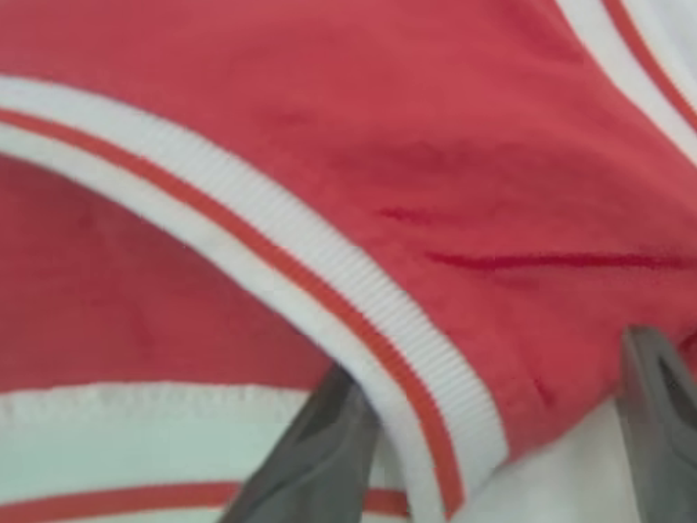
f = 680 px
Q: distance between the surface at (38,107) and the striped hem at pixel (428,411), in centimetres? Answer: 7
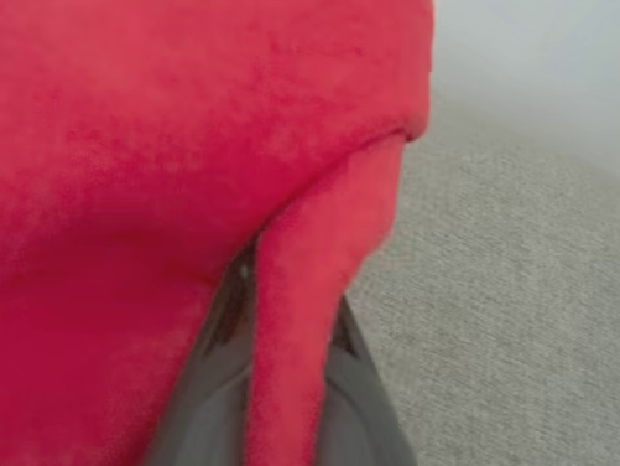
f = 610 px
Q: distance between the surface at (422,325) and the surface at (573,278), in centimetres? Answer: 7
